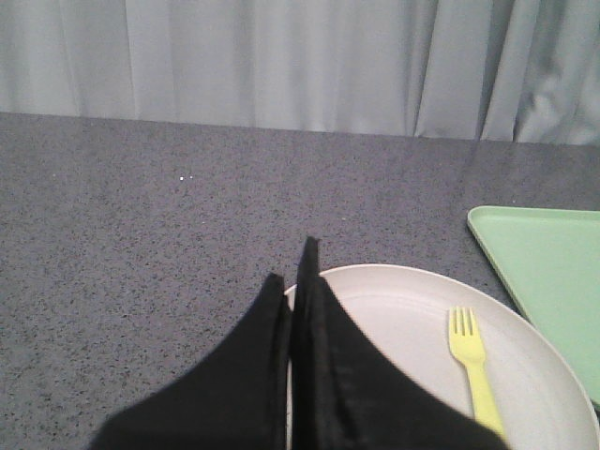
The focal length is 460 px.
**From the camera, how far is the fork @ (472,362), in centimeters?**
About 34.5 centimeters from the camera.

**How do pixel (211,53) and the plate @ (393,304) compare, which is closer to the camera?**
Pretty sure it's the plate @ (393,304).

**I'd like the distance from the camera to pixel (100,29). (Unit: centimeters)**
The depth is 65.7 centimeters.

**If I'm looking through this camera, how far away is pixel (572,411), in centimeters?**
Estimated at 30.6 centimeters.

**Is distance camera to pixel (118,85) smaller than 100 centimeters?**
Yes.

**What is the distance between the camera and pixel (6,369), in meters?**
0.322 meters or so.

